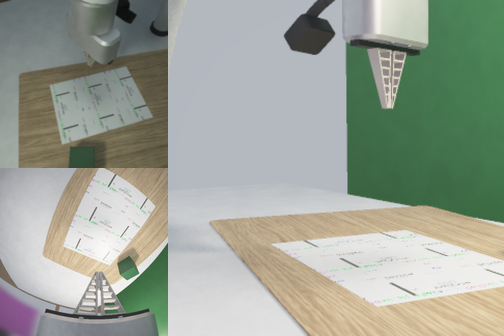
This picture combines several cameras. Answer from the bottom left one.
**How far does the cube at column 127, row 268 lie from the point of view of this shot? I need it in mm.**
276 mm

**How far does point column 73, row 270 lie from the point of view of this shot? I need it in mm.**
398 mm

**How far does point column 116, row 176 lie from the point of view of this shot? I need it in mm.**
151 mm

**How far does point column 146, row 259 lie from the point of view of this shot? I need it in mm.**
311 mm

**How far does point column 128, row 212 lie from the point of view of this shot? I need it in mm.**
209 mm

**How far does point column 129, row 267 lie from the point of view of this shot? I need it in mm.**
274 mm

